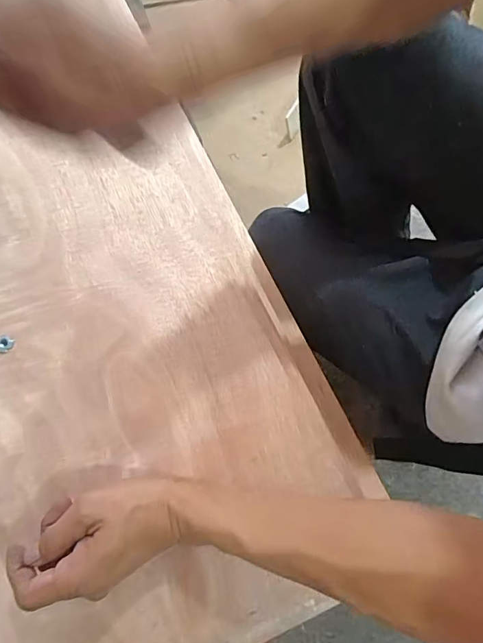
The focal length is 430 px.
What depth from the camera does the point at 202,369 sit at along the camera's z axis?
1.304 feet

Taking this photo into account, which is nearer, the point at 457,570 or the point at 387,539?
the point at 457,570

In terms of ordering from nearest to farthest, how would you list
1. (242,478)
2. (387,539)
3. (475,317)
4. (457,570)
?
(457,570)
(387,539)
(242,478)
(475,317)

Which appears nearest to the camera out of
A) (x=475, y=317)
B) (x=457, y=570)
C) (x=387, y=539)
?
(x=457, y=570)

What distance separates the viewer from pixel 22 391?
39.2cm

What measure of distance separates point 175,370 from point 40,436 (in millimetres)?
134

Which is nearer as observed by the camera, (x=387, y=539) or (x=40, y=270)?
(x=387, y=539)

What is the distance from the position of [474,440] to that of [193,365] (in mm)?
274

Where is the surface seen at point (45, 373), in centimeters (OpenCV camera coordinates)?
(-18.2, 4.9, 39.6)

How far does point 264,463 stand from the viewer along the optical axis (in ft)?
1.210

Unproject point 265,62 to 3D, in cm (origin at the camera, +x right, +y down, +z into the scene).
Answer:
(1.4, -15.1, 26.1)

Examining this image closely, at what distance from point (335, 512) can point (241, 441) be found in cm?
10.6

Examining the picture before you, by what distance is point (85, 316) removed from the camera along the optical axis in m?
0.415

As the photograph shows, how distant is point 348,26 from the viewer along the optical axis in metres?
0.268

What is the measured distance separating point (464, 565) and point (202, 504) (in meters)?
0.172

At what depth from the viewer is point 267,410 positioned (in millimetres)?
389

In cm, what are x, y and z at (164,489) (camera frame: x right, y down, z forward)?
(-5.9, 12.8, 32.0)

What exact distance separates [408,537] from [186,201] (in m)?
0.357

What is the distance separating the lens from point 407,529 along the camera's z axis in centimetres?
27.7

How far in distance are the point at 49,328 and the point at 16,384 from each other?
0.195ft

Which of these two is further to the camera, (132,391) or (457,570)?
(132,391)

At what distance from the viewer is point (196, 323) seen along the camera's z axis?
16.25 inches

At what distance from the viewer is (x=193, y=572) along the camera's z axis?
0.351 m
